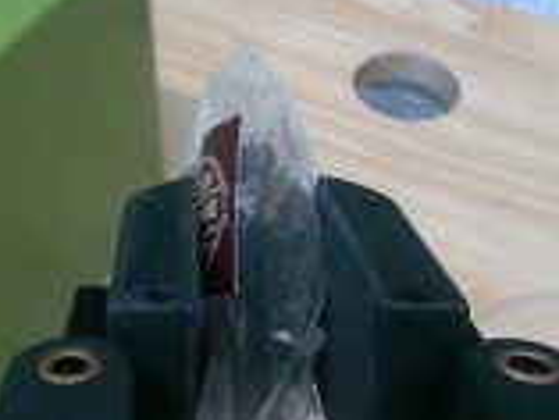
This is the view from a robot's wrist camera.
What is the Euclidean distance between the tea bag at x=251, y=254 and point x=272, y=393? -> I get 17 mm.
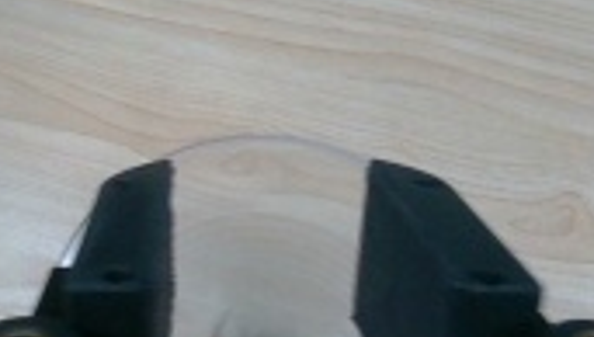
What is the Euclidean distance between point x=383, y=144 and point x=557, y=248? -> I get 63 mm.
